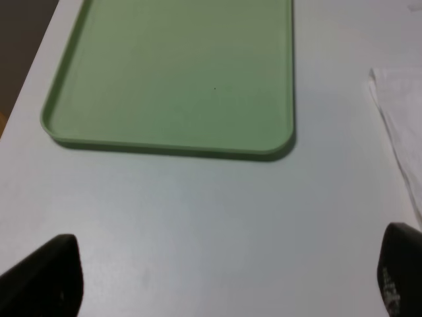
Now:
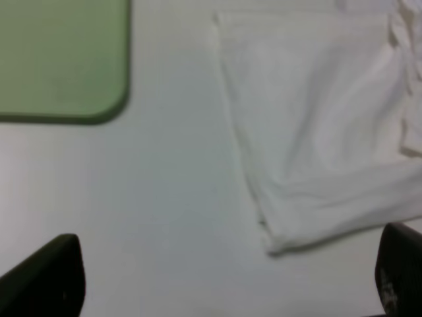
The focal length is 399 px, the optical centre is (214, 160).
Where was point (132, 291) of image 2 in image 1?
[292, 301]
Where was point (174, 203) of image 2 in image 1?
[325, 229]
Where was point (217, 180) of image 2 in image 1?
[364, 211]
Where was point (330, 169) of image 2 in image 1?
out of view
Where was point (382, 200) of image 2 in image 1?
out of view
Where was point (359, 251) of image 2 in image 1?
out of view
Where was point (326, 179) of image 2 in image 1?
out of view
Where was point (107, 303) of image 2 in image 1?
[270, 308]
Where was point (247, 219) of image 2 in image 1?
hidden
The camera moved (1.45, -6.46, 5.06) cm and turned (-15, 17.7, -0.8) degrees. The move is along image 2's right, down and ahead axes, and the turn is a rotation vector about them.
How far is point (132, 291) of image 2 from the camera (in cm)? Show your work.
Match in image 1: (292, 301)
Lens distortion: small
With the camera's turn undone = (292, 301) rotated by (15, -17.7, 0.8) degrees = (165, 190)
Shift in y = 190 - 291 = -101 px
Pixels from centre = 190 - 160 = 30 px
Depth = (focal length * move down - pixels from centre * move ahead) / shift = (399 * (-6.46) - 30 * 5.06) / (-101) = (-2577.54 - 151.8) / (-101) = -2729.34 / (-101) = 27.0 cm
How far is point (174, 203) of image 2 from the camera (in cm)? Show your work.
Match in image 1: (325, 229)
Lens distortion: small
With the camera's turn undone = (325, 229) rotated by (15, -17.7, 0.8) degrees = (198, 123)
Shift in y = 123 - 203 = -80 px
Pixels from centre = 123 - 160 = -37 px
Depth = (focal length * move down - pixels from centre * move ahead) / shift = (399 * (-6.46) - (-37) * 5.06) / (-80) = (-2577.54 - (-187.22)) / (-80) = -2390.32 / (-80) = 29.9 cm
